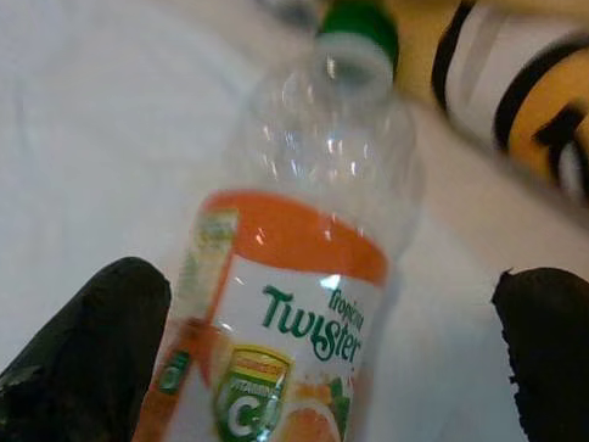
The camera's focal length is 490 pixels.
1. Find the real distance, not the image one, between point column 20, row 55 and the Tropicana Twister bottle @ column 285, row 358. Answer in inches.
7.1 in
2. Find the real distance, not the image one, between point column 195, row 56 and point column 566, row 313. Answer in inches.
6.6 in
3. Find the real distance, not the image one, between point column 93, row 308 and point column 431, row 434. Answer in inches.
4.1 in
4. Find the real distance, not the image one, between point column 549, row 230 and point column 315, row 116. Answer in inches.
3.1 in
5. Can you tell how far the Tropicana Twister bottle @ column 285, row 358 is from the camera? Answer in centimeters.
10.8 cm
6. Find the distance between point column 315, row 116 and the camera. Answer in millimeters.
157 mm
